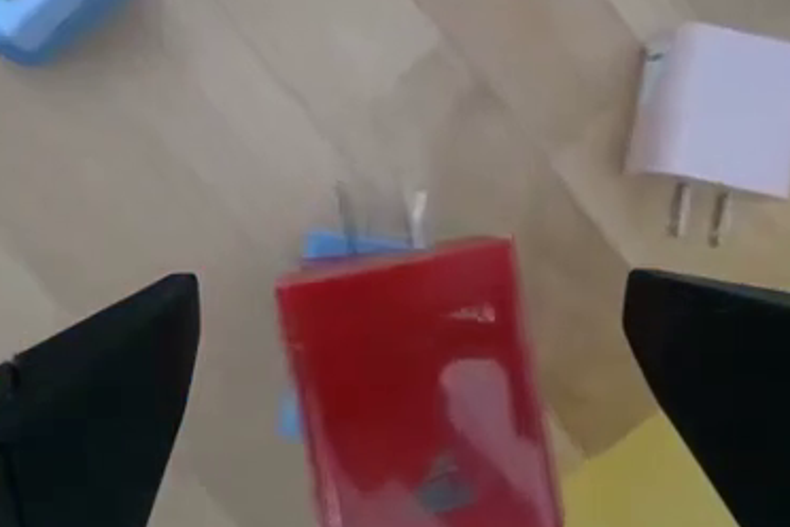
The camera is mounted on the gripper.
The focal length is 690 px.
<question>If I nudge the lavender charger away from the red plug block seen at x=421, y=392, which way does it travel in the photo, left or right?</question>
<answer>Right</answer>
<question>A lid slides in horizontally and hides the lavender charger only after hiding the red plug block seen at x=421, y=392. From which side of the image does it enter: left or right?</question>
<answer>Left</answer>
